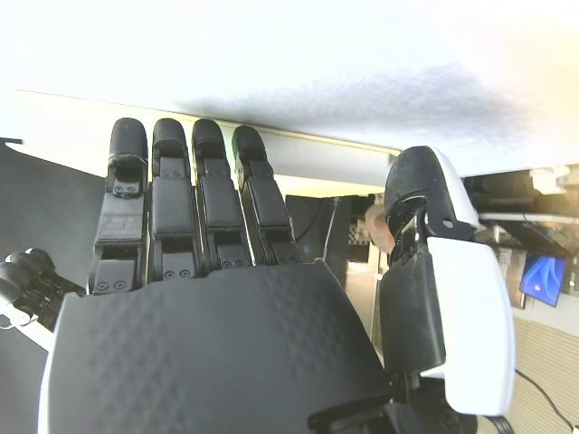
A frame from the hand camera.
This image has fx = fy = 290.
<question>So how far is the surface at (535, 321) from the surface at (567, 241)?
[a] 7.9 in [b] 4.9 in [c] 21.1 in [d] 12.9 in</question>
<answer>c</answer>
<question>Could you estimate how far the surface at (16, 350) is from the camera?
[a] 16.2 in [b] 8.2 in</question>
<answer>a</answer>
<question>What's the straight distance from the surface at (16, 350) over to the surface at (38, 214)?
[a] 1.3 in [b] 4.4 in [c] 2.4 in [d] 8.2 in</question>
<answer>d</answer>
